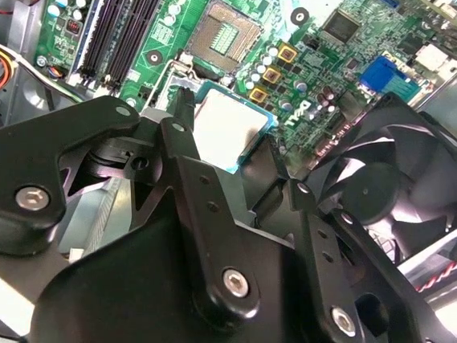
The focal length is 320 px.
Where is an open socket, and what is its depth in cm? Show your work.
Position in the image: (219, 34)
Endpoints: (208, 62), (239, 11)
Span in pixels = √((239 - 208)² + (62 - 11)²) = 60 px
Real span ≈ 4.0 cm
Distance = focal length · real span / span in pixels = 320 · 4.0 / 60 = 21.3 cm
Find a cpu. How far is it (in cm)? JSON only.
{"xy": [226, 121], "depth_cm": 14.6}
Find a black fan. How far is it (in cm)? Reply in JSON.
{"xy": [393, 181], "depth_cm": 16.6}
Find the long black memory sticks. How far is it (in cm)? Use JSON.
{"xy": [123, 13], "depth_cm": 21.6}
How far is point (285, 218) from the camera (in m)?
0.11
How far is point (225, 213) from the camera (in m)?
0.08
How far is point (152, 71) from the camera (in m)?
0.24
